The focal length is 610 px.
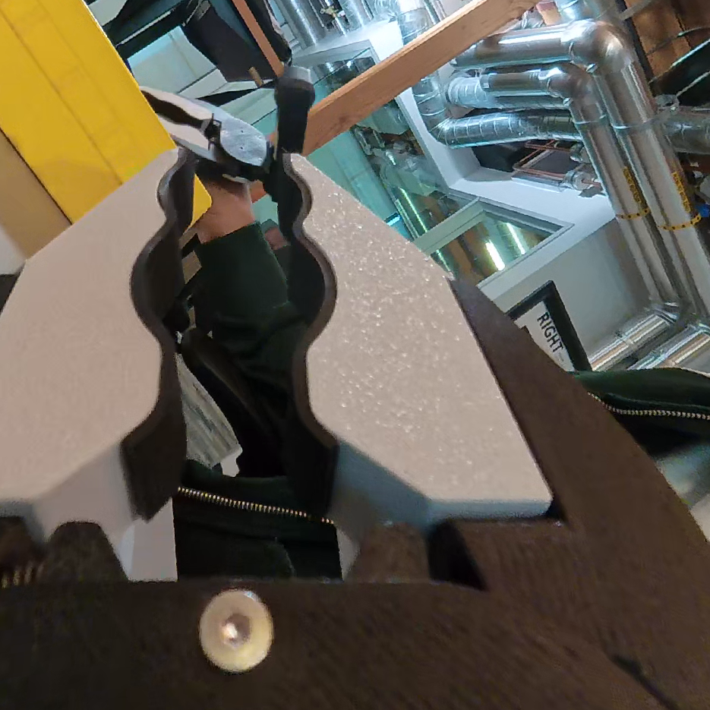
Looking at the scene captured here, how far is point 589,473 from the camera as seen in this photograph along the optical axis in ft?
0.25

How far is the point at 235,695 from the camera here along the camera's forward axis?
53 millimetres

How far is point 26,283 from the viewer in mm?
85

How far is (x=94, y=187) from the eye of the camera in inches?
16.60

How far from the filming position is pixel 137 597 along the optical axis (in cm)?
5.6

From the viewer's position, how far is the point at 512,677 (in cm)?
5.8

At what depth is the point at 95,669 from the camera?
52 mm

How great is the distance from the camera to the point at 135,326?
0.268 ft
